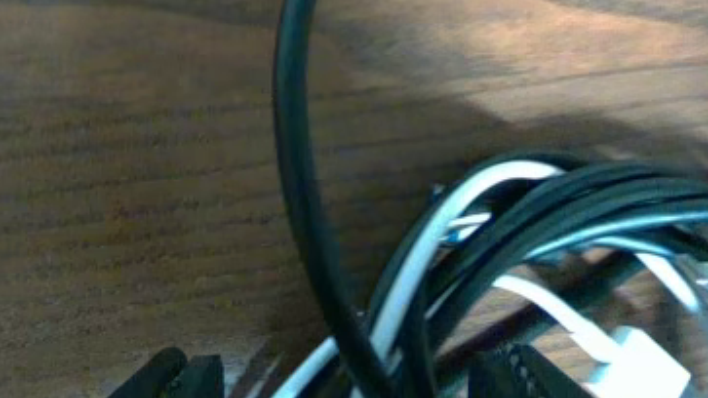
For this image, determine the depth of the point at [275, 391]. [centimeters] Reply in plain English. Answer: That's 11.9 centimetres.
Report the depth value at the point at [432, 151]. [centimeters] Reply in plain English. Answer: Maybe 12.7 centimetres.
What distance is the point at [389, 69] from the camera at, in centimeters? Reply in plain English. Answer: Looks like 12.3 centimetres.
